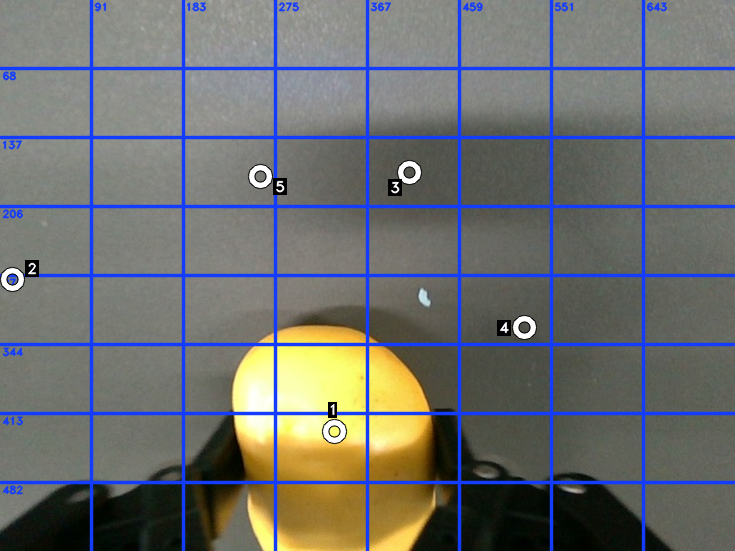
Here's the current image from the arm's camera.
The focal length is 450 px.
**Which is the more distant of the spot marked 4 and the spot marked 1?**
The spot marked 4 is more distant.

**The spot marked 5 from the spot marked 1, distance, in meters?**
Roughly 0.079 m in a straight line.

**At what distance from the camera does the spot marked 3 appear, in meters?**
About 0.135 m from the camera.

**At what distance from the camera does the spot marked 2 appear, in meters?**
It's 0.153 m away.

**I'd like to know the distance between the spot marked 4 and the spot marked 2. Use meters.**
The distance is about 0.178 m.

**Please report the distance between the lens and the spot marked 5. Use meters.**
Looks like 0.137 m.

